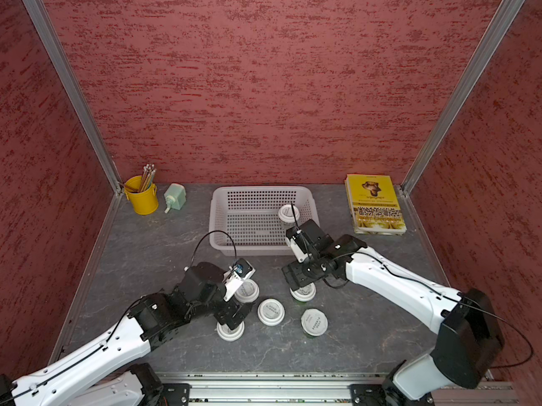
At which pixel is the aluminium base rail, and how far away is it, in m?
(465, 399), 0.776 m
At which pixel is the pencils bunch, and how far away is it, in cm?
(148, 172), 103.6 cm
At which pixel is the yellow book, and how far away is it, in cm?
(373, 201), 114.5 cm
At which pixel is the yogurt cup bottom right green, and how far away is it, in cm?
(314, 321), 82.2 cm
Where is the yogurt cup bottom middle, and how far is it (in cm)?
(271, 312), 83.7 cm
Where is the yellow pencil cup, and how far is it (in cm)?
(145, 202), 110.1 cm
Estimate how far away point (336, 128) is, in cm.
105.8
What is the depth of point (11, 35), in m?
0.716
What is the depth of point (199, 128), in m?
1.066
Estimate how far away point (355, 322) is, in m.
0.887
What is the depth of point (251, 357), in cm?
82.2
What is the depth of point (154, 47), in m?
0.851
